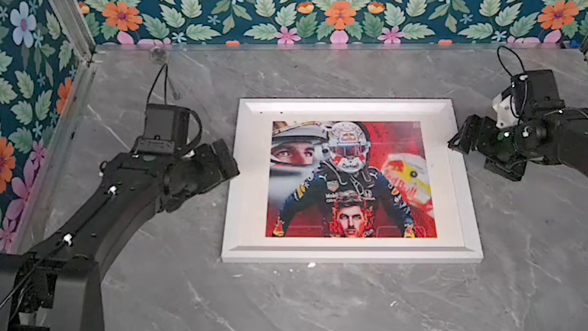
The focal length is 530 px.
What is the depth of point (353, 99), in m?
1.13
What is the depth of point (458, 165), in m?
1.01
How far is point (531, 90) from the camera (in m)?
0.78
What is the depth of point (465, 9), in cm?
118.6
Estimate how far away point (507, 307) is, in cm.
85.8
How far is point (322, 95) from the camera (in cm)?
114.1
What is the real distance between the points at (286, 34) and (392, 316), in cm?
65.8
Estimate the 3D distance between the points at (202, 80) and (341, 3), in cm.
34.9
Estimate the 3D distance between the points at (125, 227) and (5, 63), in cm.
57.3
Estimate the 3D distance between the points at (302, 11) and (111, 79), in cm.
45.3
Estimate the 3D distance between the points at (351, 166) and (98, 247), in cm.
58.6
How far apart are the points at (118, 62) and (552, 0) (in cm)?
98.3
